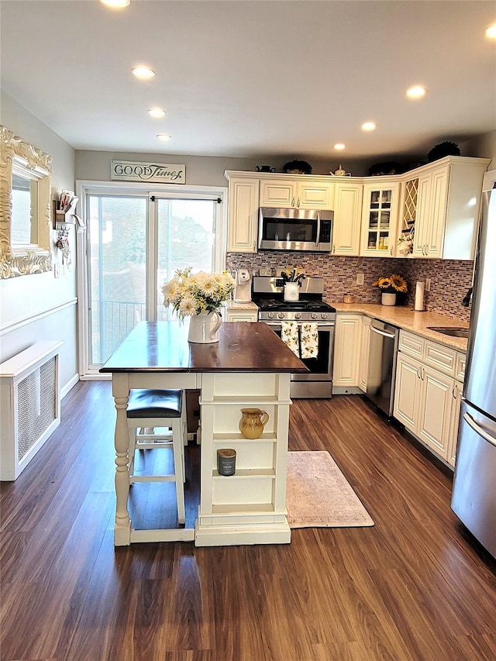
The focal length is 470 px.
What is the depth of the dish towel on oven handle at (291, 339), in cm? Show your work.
Endpoints: (295, 321), (297, 357)
Real span ~ 35.8 cm
Span in the image = sqrt((297 - 295)**2 + (357 - 321)**2) = 36 px
Distance from the camera = focal length * real span / span in the image = 470 * 35.8 / 36 = 467.4 cm
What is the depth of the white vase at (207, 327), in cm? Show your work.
Endpoints: (189, 324), (221, 324)
Real span ~ 19.4 cm
Span in the image = 221 - 189 = 32 px
Distance from the camera = focal length * real span / span in the image = 470 * 19.4 / 32 = 284.9 cm
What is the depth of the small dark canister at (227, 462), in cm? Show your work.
Endpoints: (226, 448), (226, 476)
Real span ~ 14.5 cm
Span in the image = 476 - 448 = 28 px
Distance from the camera = focal length * real span / span in the image = 470 * 14.5 / 28 = 243.4 cm
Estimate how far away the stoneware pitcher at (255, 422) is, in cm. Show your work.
Endpoints: (254, 408), (254, 439)
Real span ~ 16.1 cm
Span in the image = 439 - 408 = 31 px
Distance from the camera = focal length * real span / span in the image = 470 * 16.1 / 31 = 244.1 cm
